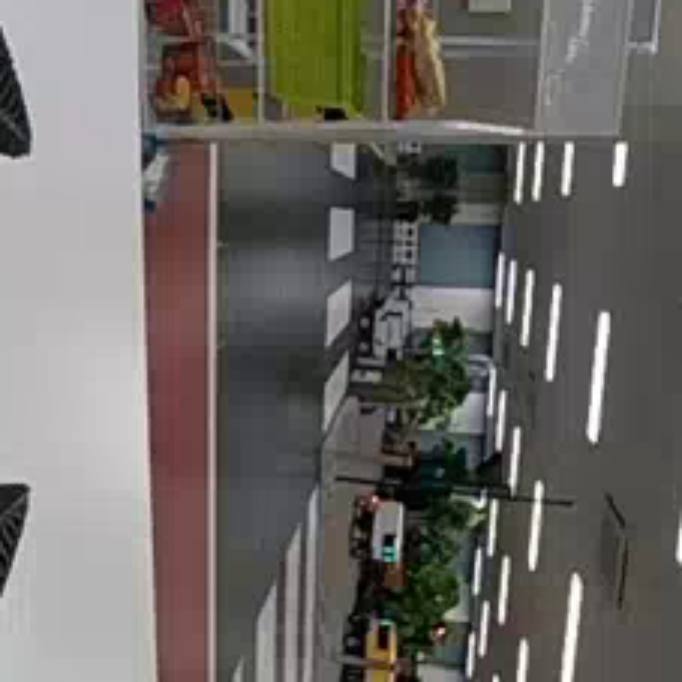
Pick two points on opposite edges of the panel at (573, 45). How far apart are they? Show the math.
True size ~ 19.6 cm
Opposite edges: (542, 43), (626, 50)
Size in pixels = sqrt((626 - 542)**2 + (50 - 43)**2) = 84 px
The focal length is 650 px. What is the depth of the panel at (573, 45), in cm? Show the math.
Distance from the camera = focal length * true size / size in pixels = 650 * 19.6 / 84 = 151.7 cm
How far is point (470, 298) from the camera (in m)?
7.904
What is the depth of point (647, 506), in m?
4.704
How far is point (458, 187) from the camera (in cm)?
797.5
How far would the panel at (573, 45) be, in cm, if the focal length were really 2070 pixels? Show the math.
Distance from the camera = focal length * true size / size in pixels = 2070 * 19.6 / 84 = 483.0 cm
